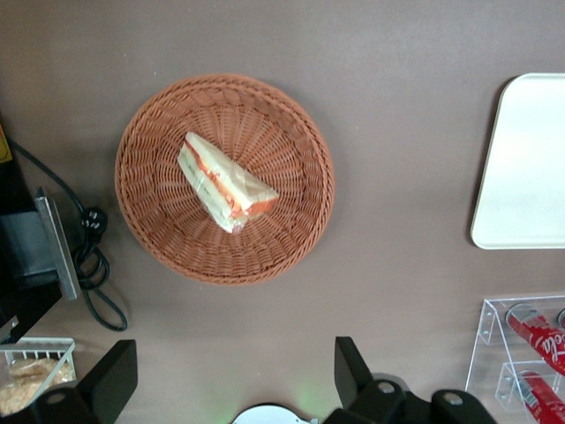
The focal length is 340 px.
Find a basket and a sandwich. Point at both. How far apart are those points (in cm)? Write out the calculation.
Basket: at (150, 222), depth ≈ 48.9 cm
Sandwich: at (225, 182), depth ≈ 44.3 cm
Gap in the image plane ≈ 12.7 cm
Depth gap = 48.9 − 44.3 = 4.6 cm
Straight-line distance = √(gap in the image plane² + depth gap²) = √(12.7² + 4.6²) = 13.5 cm
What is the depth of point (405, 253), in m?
0.56
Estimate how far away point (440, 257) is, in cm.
56.3
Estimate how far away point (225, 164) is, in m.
0.46
